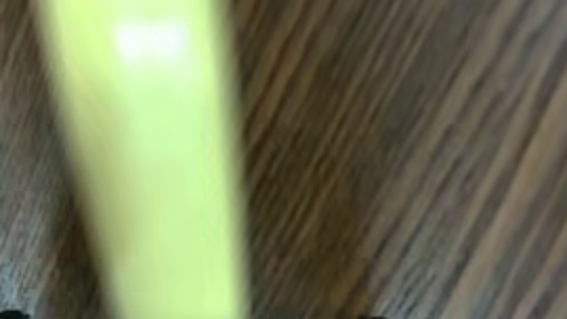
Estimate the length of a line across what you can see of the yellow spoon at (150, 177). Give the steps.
Actual size: about 2.3 cm
Edge pixels: (77, 184), (238, 169)
Size in the image = sqrt((238 - 77)^2 + (184 - 169)^2) = 162 px
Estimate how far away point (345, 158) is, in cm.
9.4
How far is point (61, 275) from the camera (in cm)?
10.1
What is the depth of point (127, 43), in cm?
8.3
